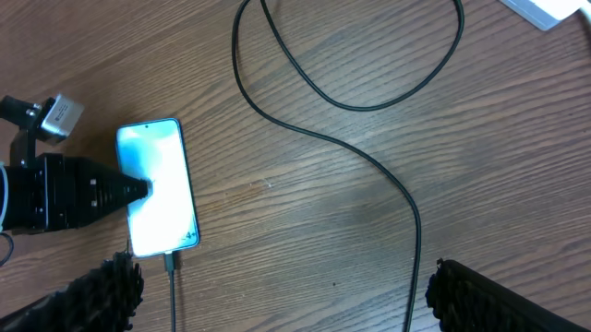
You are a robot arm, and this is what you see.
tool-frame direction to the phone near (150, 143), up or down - down
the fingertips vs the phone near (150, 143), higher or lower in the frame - lower
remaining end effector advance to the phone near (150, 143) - 11.0 in
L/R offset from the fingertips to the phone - 7.1 in to the left
